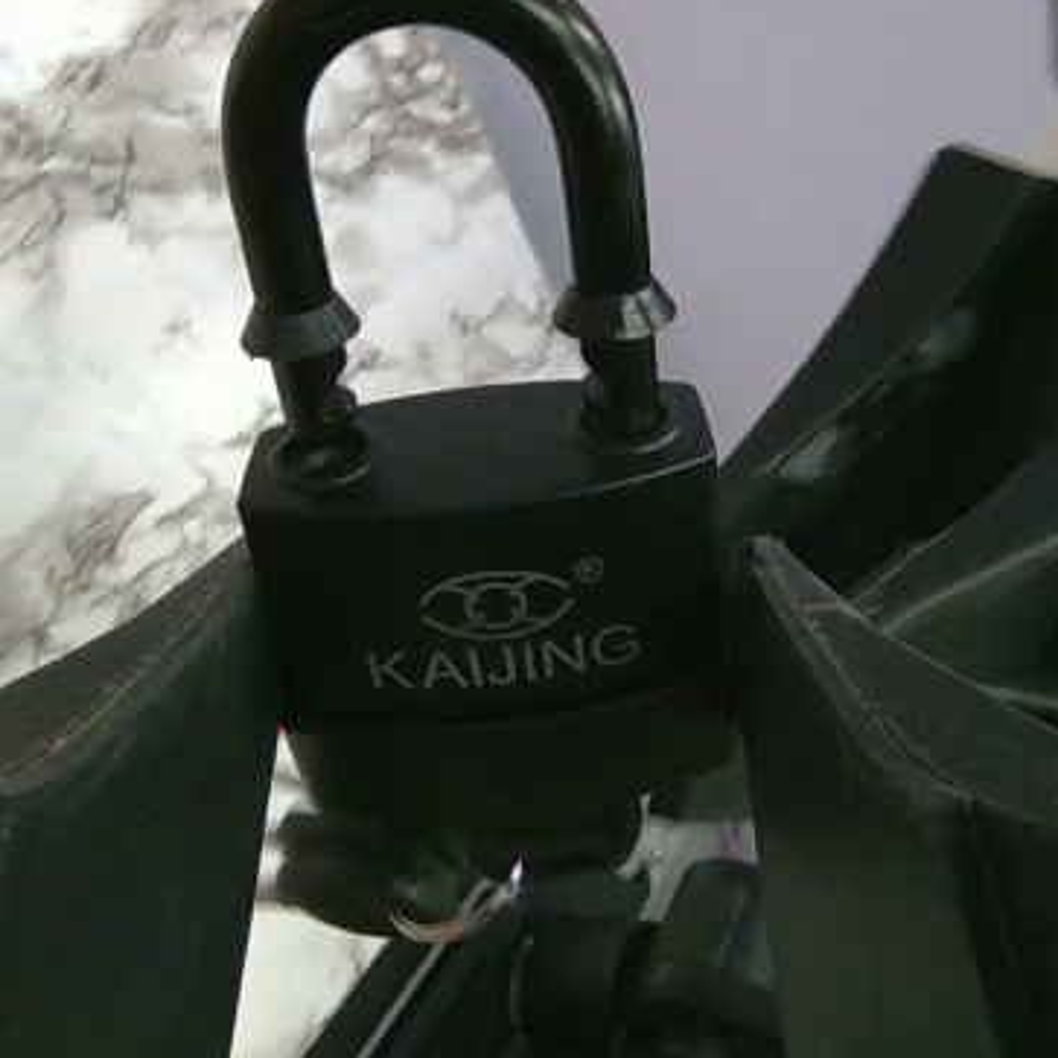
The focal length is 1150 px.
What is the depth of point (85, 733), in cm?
8.5
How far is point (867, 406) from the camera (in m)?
0.19
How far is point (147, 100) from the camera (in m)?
0.45
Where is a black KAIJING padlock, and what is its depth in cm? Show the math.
Pixel: (488, 561)
Edges: (284, 409), (682, 387)
Size in the image = √((682 − 284)² + (409 − 387)²) = 399 px
Actual size ≈ 4.5 cm
Depth = focal length × actual size / size in the image = 1150 × 4.5 / 399 = 13.0 cm
